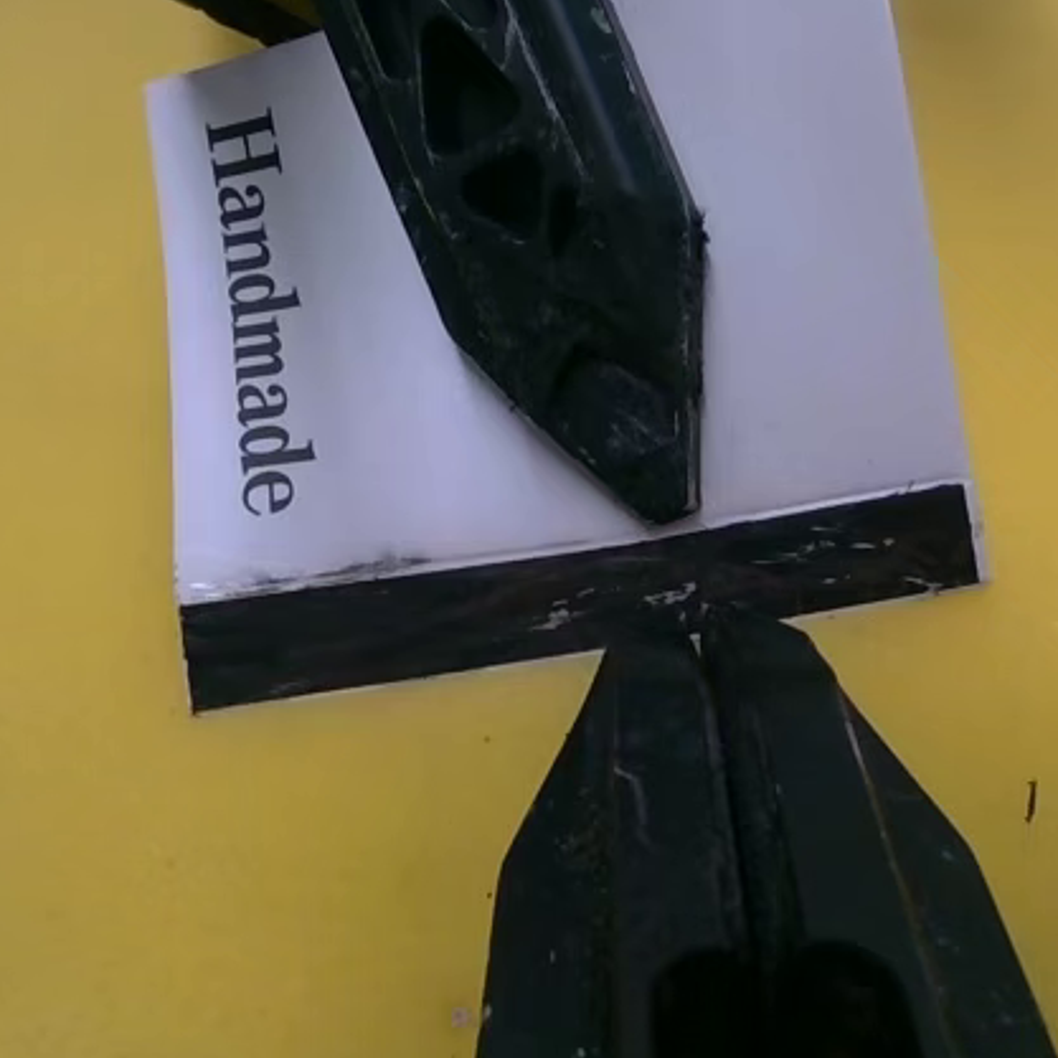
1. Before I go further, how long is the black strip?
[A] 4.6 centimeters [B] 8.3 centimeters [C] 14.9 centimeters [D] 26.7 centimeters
[B] 8.3 centimeters
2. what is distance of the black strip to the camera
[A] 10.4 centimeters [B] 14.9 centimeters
[A] 10.4 centimeters
